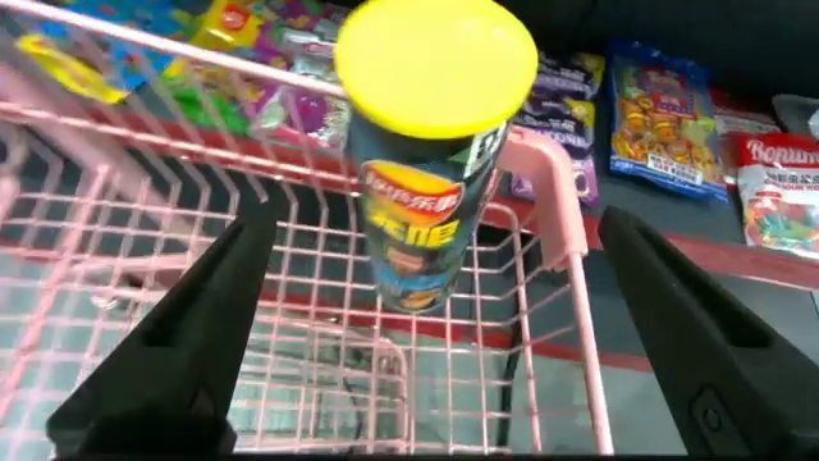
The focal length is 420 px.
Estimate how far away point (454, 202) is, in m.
0.180
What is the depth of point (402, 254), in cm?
22.3
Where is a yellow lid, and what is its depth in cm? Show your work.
Location: (437, 56)
Opposite edges: (337, 69), (535, 69)
Size in the image = 535 - 337 = 198 px
Real size ≈ 7.0 cm
Depth = focal length × real size / size in the image = 420 × 7.0 / 198 = 14.8 cm
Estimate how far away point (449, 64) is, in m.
0.146
